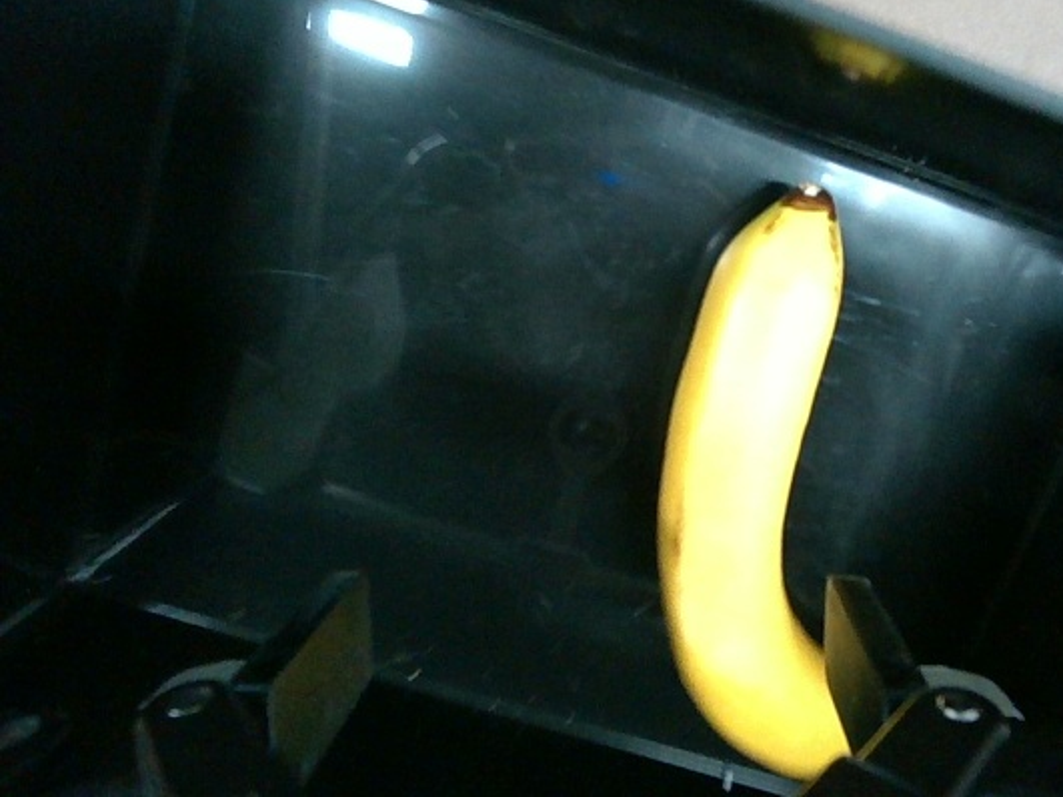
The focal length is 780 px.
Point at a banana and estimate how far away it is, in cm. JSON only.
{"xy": [749, 665], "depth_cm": 22.2}
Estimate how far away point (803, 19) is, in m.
0.133
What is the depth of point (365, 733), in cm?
24.7
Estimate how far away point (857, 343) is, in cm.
24.5
